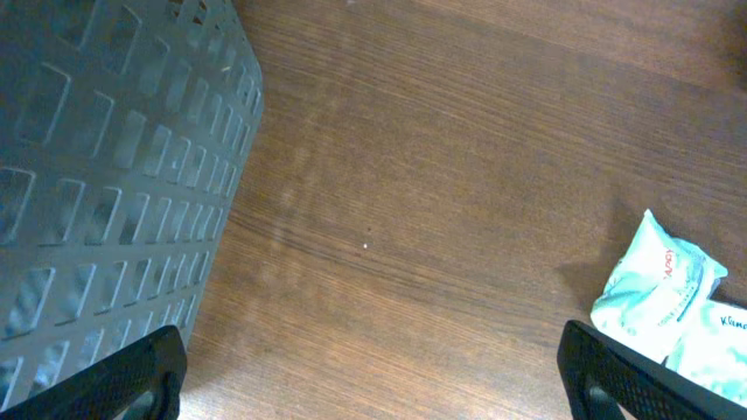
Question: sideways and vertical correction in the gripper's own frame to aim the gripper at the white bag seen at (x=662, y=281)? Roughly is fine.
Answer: 23 centimetres to the right, 11 centimetres down

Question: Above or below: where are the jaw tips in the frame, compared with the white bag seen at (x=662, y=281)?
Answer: below

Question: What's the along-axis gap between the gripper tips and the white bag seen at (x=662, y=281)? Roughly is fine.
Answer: 18 centimetres

